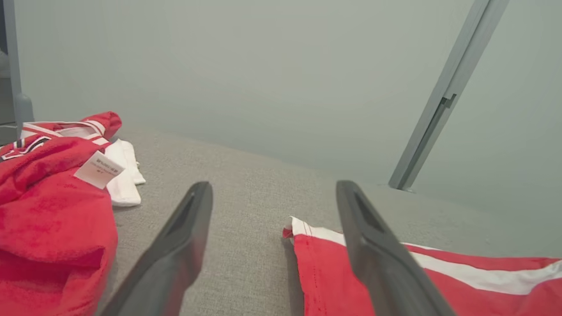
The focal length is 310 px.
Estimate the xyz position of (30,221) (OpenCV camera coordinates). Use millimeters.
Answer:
(-170, 43, 207)

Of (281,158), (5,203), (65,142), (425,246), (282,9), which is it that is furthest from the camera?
(281,158)

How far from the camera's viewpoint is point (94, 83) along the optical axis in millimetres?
731

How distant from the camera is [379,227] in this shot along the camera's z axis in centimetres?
8.3

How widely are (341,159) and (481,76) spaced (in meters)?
0.362

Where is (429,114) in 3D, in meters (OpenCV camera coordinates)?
(0.349, -0.101, 0.736)

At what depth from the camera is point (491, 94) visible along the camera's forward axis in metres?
0.712

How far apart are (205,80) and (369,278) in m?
0.700

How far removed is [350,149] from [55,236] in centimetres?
65.7

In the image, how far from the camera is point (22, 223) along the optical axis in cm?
20.4

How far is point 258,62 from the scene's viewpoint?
69.8cm

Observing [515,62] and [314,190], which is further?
[515,62]

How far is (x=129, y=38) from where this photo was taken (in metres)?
0.687

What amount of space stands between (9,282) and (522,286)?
1.402 ft

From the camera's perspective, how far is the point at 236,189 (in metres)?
0.375

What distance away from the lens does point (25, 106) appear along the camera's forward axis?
76.0cm

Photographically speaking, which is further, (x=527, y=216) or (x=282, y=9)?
(x=527, y=216)

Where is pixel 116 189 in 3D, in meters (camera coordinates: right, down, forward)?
(-0.160, 0.031, 0.302)

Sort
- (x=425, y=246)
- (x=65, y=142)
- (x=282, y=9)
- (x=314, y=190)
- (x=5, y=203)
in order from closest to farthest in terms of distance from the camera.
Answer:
1. (x=5, y=203)
2. (x=65, y=142)
3. (x=425, y=246)
4. (x=314, y=190)
5. (x=282, y=9)

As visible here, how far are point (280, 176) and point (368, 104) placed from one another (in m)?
0.385

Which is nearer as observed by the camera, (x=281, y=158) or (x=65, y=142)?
(x=65, y=142)

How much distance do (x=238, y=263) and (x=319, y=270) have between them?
0.239 feet

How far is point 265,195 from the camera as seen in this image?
1.236 feet
